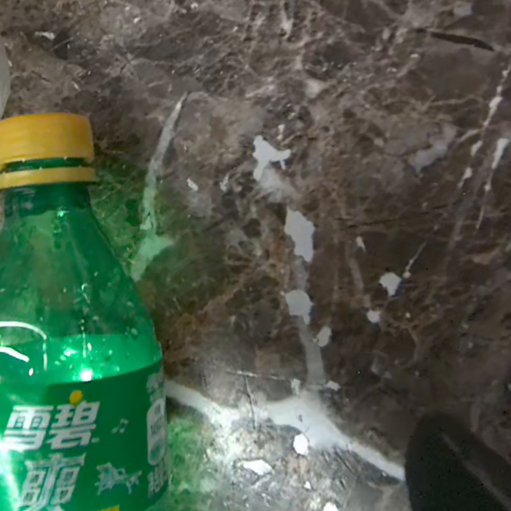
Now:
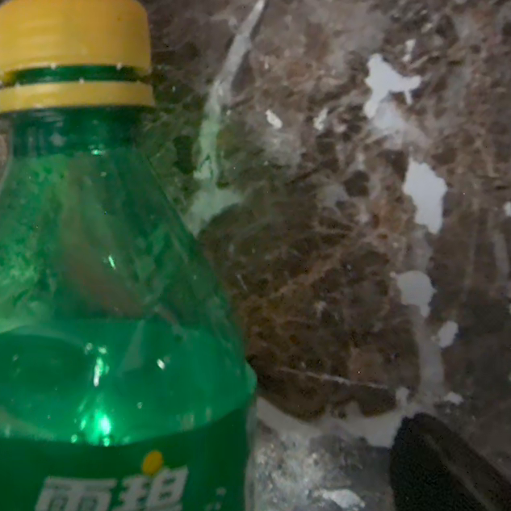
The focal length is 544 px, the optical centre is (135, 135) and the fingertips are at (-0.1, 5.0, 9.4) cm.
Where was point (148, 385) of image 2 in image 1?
[78, 351]
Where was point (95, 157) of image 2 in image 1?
[56, 215]
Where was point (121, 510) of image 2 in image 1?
[56, 425]
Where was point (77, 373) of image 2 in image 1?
[36, 345]
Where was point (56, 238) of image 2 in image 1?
[28, 266]
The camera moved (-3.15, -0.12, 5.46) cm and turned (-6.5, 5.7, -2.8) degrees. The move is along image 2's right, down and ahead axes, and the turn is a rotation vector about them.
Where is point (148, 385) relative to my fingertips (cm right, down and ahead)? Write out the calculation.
Match in image 1: (78, 351)
Lens distortion: small
With the camera's turn undone = (78, 351) rotated by (6.5, -5.7, 2.8) degrees = (17, 281)
Parallax in x = 17 - 148 = -131 px
Pixels from centre = 17 - 135 = -118 px
Depth = (focal length * move right - pixels from centre * move ahead) / parallax = (544 * (-3.15) - (-118) * 5.46) / (-131) = (-1713.6 - (-644.28)) / (-131) = -1069.32 / (-131) = 8.2 cm
Right of the camera ≈ 0.2 cm
Down from the camera ≈ 3.5 cm
From the fingertips = (right, down, depth) - fingertips = (0.2, 3.5, 8.2) - (-0.1, 5.0, 9.4) = (0.3, -1.5, -1.2) cm
Between the fingers? no
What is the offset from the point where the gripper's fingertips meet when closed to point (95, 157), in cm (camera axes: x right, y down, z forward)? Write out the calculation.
Match in image 1: (56, 215)
Lens distortion: small
With the camera's turn undone = (56, 215) rotated by (6.5, -5.7, 2.8) degrees = (-2, 148)
Parallax in x = -2 - 95 = -97 px
Pixels from centre = -2 - 135 = -137 px
Depth = (focal length * move right - pixels from centre * move ahead) / parallax = (544 * (-3.15) - (-137) * 5.46) / (-97) = (-1713.6 - (-748.02)) / (-97) = -965.58 / (-97) = 10.0 cm
Right of the camera = (x - centre x) * depth / focal length = (95 - 135) * 10.0 / 544 = -0.7 cm
Down from the camera = (y - centre y) * depth / focal length = (157 - 135) * 10.0 / 544 = 0.4 cm
From the fingertips = (right, down, depth) - fingertips = (-0.7, 0.4, 10.0) - (-0.1, 5.0, 9.4) = (-0.6, -4.6, 0.6) cm
Between the fingers? no
